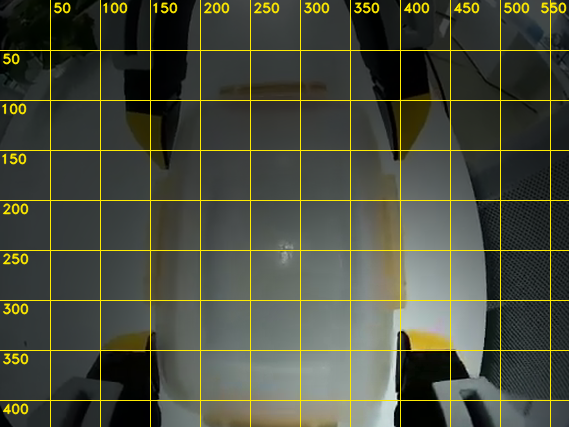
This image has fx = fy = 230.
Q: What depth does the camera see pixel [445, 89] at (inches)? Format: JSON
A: {"answer_in": 48.0}
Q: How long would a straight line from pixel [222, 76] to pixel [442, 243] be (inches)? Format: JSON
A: {"answer_in": 10.9}
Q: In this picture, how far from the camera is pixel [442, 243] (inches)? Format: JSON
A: {"answer_in": 6.4}
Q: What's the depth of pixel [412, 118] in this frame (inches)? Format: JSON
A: {"answer_in": 3.6}
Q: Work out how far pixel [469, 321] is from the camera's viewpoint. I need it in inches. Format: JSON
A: {"answer_in": 5.6}
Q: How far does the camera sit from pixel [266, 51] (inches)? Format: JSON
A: {"answer_in": 9.2}
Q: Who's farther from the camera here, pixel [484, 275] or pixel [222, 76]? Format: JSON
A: {"answer": "pixel [222, 76]"}
